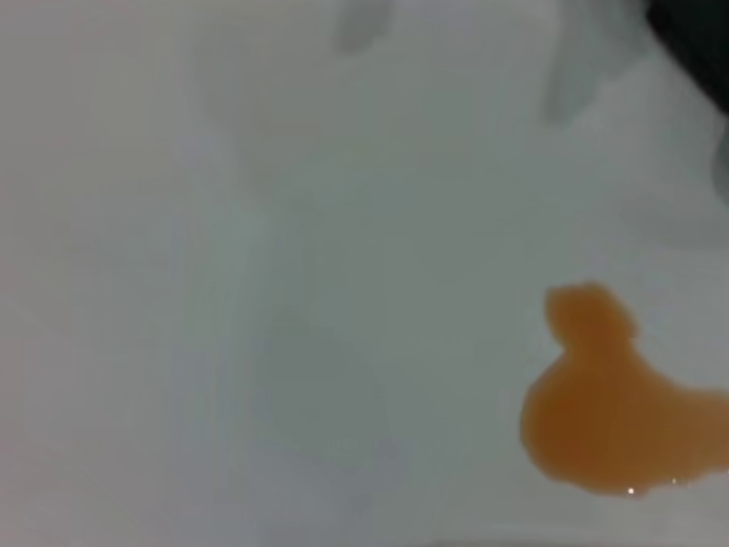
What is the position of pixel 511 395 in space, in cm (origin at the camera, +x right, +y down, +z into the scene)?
(3.6, 3.0, 23.3)

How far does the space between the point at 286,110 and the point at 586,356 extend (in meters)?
0.108

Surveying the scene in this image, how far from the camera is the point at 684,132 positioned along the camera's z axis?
26.9cm

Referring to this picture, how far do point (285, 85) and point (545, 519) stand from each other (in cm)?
14.0

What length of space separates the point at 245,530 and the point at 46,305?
0.079 m

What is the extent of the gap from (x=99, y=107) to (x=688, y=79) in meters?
0.167

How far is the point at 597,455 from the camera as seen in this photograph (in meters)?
0.226

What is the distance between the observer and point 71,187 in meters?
0.261

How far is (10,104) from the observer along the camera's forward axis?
0.274 meters

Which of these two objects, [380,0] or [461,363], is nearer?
[461,363]

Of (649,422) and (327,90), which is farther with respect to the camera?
(327,90)

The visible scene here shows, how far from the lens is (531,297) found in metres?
0.246

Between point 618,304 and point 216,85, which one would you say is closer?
point 618,304

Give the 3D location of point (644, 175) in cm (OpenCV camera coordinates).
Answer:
(7.6, -2.7, 26.3)

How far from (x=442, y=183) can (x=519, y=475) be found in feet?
0.272

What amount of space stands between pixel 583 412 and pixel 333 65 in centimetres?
12.3

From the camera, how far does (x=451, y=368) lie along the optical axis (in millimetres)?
237

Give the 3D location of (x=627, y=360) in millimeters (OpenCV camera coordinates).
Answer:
(65, 22, 237)

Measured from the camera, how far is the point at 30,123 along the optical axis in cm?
27.1

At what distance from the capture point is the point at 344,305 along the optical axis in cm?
24.5

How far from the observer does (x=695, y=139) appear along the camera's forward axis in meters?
0.268
